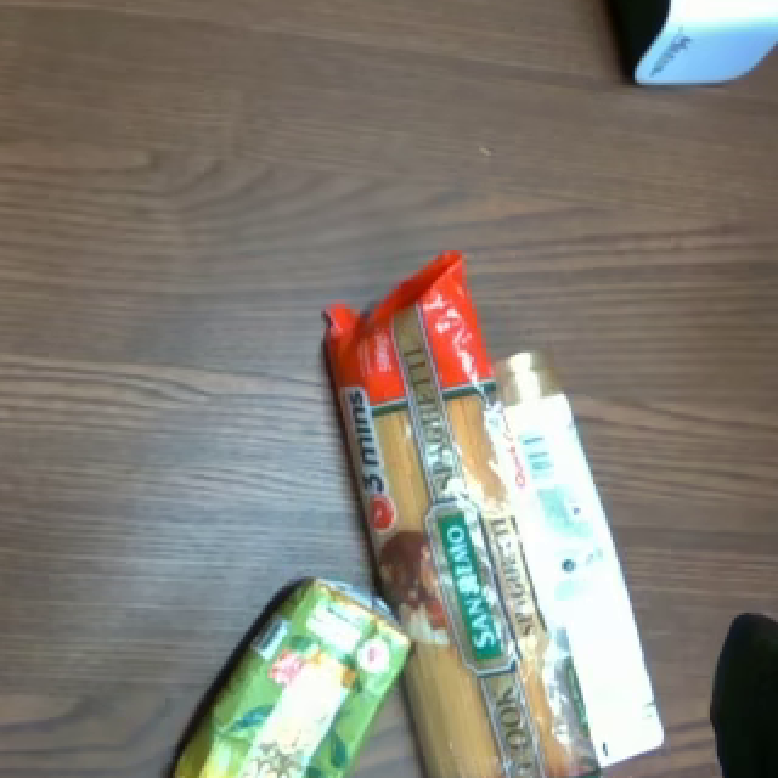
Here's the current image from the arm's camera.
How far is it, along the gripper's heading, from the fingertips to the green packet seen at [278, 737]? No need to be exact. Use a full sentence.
Along the gripper's pointing direction, the green packet seen at [278, 737] lies ahead of the fingertips by 17 centimeters.
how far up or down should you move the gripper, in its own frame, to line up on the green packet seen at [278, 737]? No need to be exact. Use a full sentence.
The up/down offset of the green packet seen at [278, 737] from the tool axis, in the gripper frame, is 23 centimeters down.
